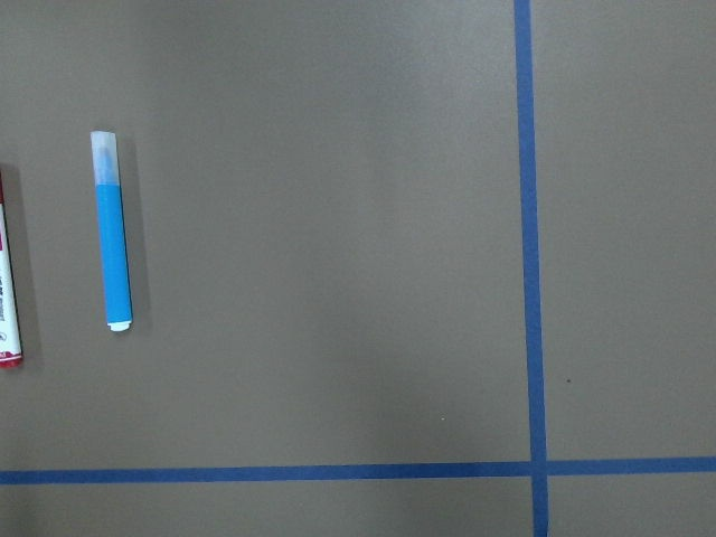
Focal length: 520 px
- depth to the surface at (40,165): 35.9 centimeters
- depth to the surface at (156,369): 35.7 centimeters
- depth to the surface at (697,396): 32.9 centimeters
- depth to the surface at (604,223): 33.1 centimeters
